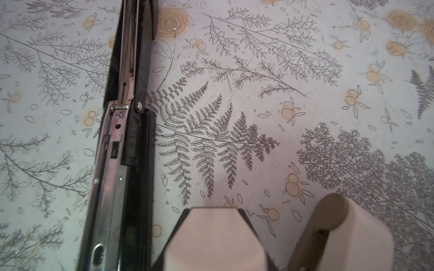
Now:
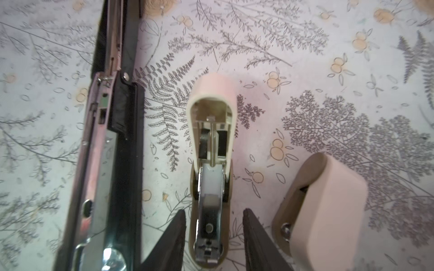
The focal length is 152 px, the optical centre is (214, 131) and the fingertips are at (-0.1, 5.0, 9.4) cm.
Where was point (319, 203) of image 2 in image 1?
[345, 258]
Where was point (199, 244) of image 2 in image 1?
out of view
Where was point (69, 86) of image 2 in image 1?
[77, 108]
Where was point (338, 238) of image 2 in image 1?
out of view
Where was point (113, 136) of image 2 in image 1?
[124, 170]
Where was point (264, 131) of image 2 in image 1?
[279, 165]
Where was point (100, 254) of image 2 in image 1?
out of view
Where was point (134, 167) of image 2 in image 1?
[145, 202]
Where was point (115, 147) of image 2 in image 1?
[125, 181]
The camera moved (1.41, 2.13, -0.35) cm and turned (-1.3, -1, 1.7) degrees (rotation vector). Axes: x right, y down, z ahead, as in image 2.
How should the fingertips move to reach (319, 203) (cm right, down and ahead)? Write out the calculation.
In image 1: (345, 258)
Lens distortion: small
With the camera's turn undone = (345, 258) rotated by (1.3, 1, -1.7) degrees = (351, 250)
Shift in y = 250 - 203 = 47 px
Pixels from centre = 250 - 131 = 119 px
Depth = (focal length · move down - pixels from centre · move ahead) / shift = (152 · 2.13 - 119 · (-0.35)) / 47 = (323.76 - (-41.65)) / 47 = 365.41 / 47 = 7.8 cm
Right of the camera ≈ 5.4 cm
Down from the camera ≈ 3.5 cm
Offset = (right, down, depth) - fingertips = (5.4, 3.5, 7.8) - (-0.1, 5.0, 9.4) = (5.5, -1.5, -1.6) cm
Would the fingertips close on that exact spot? no
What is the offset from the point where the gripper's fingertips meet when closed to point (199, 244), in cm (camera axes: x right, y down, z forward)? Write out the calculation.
In image 1: out of view, so can't triangulate
Depth ≈ 9.5 cm
Right of the camera ≈ -0.9 cm
Down from the camera ≈ 6.6 cm
Offset = (right, down, depth) - fingertips = (-0.9, 6.6, 9.5) - (-0.1, 5.0, 9.4) = (-0.8, 1.6, 0.1) cm
Would the fingertips close on that exact spot? maybe
